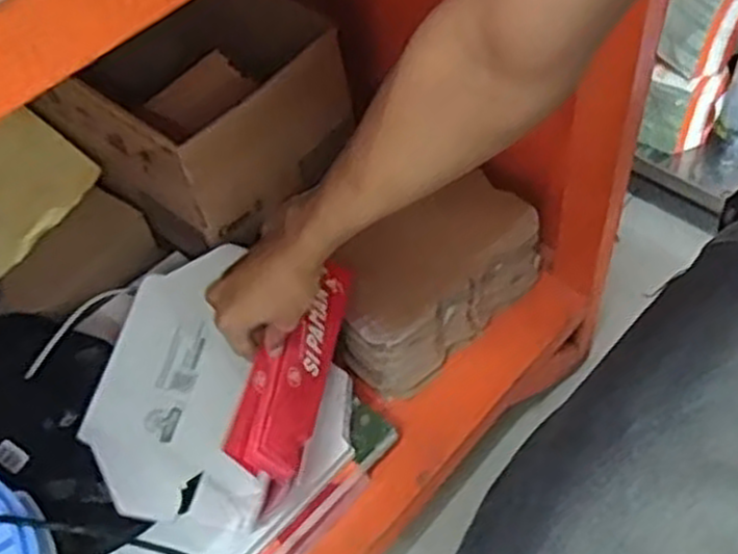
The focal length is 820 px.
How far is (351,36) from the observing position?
90.2 centimetres

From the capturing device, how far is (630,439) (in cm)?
26.2

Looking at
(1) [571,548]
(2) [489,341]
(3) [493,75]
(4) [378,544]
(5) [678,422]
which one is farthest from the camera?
(2) [489,341]

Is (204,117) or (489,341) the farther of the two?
(489,341)

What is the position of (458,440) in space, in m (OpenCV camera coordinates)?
(0.097, 0.175, 0.861)

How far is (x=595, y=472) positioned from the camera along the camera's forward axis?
0.831ft

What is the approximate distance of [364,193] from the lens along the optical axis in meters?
0.540

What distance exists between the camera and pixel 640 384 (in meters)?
0.283

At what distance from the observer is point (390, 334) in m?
0.831

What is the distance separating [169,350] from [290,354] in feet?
0.634

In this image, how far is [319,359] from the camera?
2.479ft

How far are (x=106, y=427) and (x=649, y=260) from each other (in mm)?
833

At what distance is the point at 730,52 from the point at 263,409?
30.96 inches

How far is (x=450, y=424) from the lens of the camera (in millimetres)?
874

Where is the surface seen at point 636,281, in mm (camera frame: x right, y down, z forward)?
(423, 8, 1258)

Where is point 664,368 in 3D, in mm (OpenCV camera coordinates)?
(107, 33, 285)

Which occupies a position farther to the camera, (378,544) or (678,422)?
(378,544)

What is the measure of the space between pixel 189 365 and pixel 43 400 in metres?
0.141

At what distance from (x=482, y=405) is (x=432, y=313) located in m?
0.123

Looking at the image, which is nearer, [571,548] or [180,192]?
[571,548]

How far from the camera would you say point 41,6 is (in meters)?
0.275

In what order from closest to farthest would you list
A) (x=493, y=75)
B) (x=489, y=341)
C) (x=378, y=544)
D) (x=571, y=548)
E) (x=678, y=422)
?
(x=571, y=548), (x=678, y=422), (x=493, y=75), (x=378, y=544), (x=489, y=341)

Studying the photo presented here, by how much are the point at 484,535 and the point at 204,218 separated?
0.678 meters
